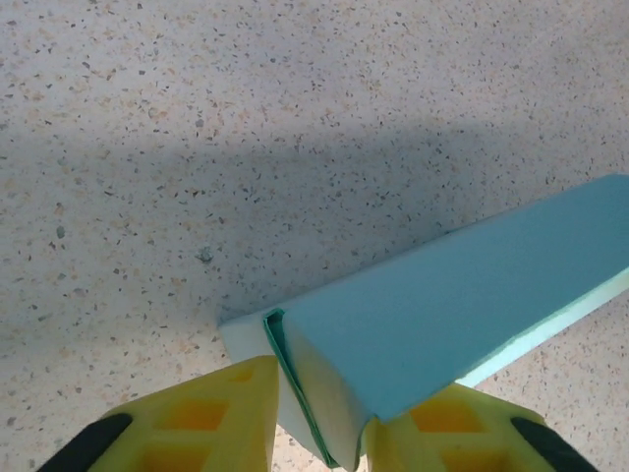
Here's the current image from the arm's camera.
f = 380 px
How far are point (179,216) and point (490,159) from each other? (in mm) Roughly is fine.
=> roughly 215 mm
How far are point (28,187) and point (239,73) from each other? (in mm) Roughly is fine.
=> roughly 122 mm
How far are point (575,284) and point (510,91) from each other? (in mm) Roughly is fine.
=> roughly 247 mm
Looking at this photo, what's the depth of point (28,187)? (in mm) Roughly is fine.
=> roughly 170 mm
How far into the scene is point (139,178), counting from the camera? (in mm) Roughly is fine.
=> roughly 187 mm
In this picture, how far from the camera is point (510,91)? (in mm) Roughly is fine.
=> roughly 296 mm
